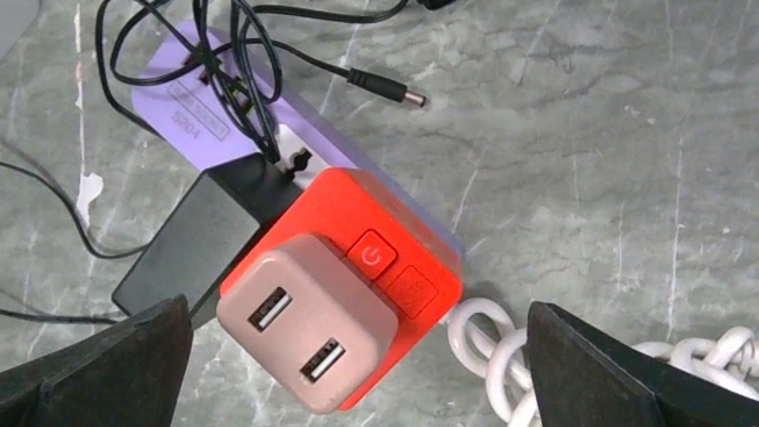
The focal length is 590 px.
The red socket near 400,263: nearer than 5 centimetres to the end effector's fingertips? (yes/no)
yes
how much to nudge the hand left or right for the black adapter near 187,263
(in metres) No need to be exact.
0.06 metres to the left
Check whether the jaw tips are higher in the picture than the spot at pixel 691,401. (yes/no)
yes
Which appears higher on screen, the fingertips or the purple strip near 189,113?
the purple strip near 189,113
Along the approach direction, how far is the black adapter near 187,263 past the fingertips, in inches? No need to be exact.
2 inches
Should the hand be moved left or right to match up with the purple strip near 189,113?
left
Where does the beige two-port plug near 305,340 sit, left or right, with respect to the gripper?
left
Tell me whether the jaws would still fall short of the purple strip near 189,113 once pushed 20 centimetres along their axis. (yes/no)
no
